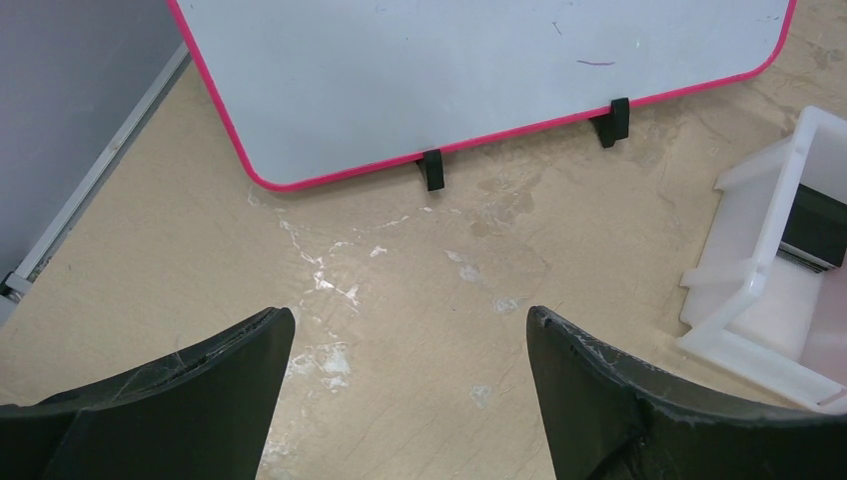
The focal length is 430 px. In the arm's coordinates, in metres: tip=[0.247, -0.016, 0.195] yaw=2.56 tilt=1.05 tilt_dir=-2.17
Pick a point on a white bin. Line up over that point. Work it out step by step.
White bin: at (759, 290)
Going straight down, the gripper lands at: (408, 328)
Offset right in the picture ≈ 0.218 m
Offset up in the picture ≈ 0.022 m
Picture right, in the arm's axes = (cos(yaw), sin(yaw)) = (cos(2.56), sin(2.56)) = (-0.836, 0.549)
Picture up, in the arm's axes = (-sin(yaw), cos(yaw)) = (-0.549, -0.836)
Move = offset right × picture right + offset up × picture up = 0.218 × (-0.836, 0.549) + 0.022 × (-0.549, -0.836) = (-0.194, 0.101) m
Goal = tip + move = (0.247, -0.016) + (-0.194, 0.101) = (0.053, 0.085) m
Length of the move = √((-0.194)² + 0.101²) = 0.219 m
Lined up to begin with (within 0.02 m)? 0.219 ≥ 0.02, so no
